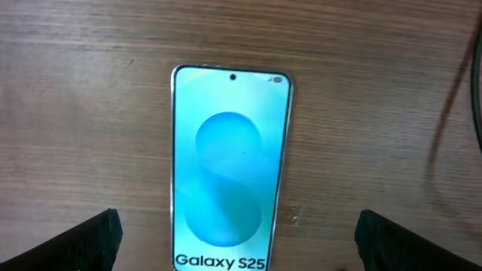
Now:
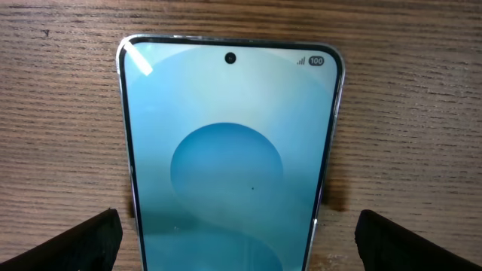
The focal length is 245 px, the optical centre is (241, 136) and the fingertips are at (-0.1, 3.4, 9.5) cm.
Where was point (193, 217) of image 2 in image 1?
[206, 168]
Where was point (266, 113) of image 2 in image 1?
[251, 107]
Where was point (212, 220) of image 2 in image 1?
[217, 172]
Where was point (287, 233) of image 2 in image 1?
[262, 183]
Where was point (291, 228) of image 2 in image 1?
[264, 179]
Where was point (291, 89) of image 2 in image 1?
[265, 95]
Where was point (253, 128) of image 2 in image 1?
[244, 115]
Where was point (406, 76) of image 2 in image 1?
[329, 89]
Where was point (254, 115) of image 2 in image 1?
[244, 108]
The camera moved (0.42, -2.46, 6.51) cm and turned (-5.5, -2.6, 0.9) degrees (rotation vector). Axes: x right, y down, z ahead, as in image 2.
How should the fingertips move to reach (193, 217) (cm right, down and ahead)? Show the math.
In image 1: (206, 168)
Lens distortion: small
With the camera's turn undone = (206, 168) rotated by (5.5, 2.6, -0.9) degrees = (218, 145)
Shift in y = 145 - 217 = -72 px
Pixels from centre = 145 - 136 = 9 px
Depth = (focal length · move down - pixels from centre · move ahead) / shift = (245 · (-2.46) - 9 · 6.51) / (-72) = (-602.7 - 58.59) / (-72) = -661.29 / (-72) = 9.2 cm
Right of the camera = (x - centre x) · depth / focal length = (193 - 241) · 9.2 / 245 = -1.8 cm
Down from the camera = (y - centre y) · depth / focal length = (217 - 136) · 9.2 / 245 = 3.0 cm
From the fingertips = (right, down, depth) - fingertips = (-1.8, 3.0, 9.2) - (-0.1, 3.4, 9.5) = (-1.7, -0.4, -0.3) cm
Would closing now pinch that exact spot? yes
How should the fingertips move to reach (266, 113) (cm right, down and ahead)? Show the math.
In image 1: (251, 107)
Lens distortion: small
With the camera's turn undone = (251, 107) rotated by (5.5, 2.6, -0.9) degrees = (262, 82)
Shift in y = 82 - 113 = -31 px
Pixels from centre = 82 - 136 = -54 px
Depth = (focal length · move down - pixels from centre · move ahead) / shift = (245 · (-2.46) - (-54) · 6.51) / (-31) = (-602.7 - (-351.54)) / (-31) = -251.16 / (-31) = 8.1 cm
Right of the camera = (x - centre x) · depth / focal length = (266 - 241) · 8.1 / 245 = 0.8 cm
Down from the camera = (y - centre y) · depth / focal length = (113 - 136) · 8.1 / 245 = -0.8 cm
From the fingertips = (right, down, depth) - fingertips = (0.8, -0.8, 8.1) - (-0.1, 3.4, 9.5) = (0.9, -4.2, -1.4) cm
Would closing now pinch that exact spot? no
